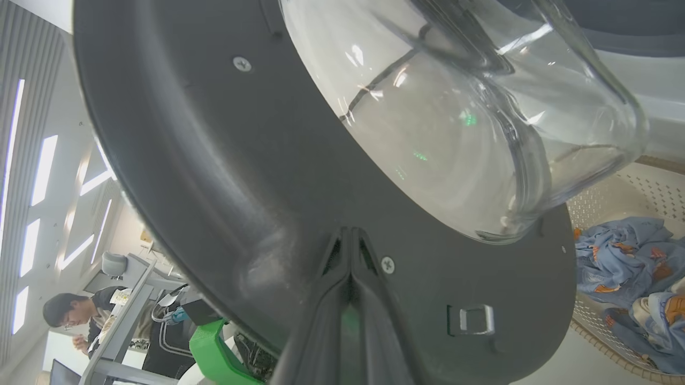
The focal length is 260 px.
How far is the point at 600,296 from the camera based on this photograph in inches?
14.29

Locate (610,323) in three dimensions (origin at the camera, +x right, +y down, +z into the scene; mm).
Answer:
(394, 193, 366)

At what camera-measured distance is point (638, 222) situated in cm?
36.3

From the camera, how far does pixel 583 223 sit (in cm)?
46.2

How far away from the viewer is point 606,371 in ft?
1.20

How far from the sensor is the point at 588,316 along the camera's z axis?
1.211 ft

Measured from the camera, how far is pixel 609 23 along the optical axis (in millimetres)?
260

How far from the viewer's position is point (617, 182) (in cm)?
40.4

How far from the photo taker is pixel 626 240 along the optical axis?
0.34 meters

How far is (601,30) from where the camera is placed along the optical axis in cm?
26.4
